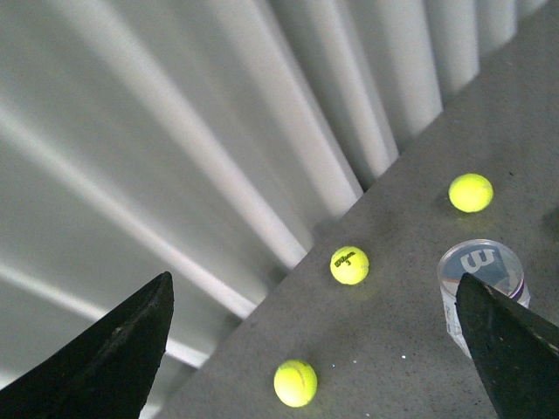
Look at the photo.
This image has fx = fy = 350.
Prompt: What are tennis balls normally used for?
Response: Playing tennis.

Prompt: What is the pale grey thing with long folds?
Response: It looks like a curtain.

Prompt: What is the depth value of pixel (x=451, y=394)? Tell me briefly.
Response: Close to 46.7cm.

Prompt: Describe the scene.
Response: Three yellow-green balls and a cylindrical container with a grey lid sit on a dark grey surface. Pale grey, pleated material like a curtain fills the upper left. Dark gripper fingers reach in from the bottom left and the right.

